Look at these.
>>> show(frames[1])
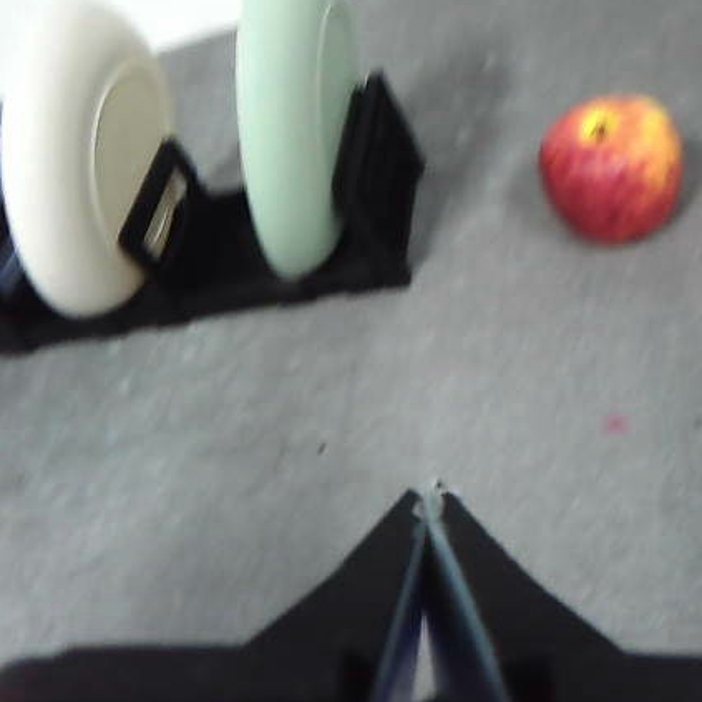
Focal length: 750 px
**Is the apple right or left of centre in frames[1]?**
Right.

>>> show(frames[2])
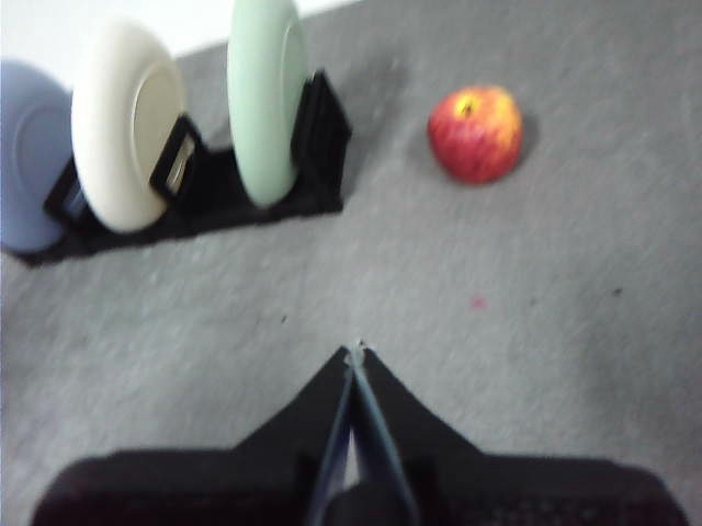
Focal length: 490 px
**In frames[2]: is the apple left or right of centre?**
Right.

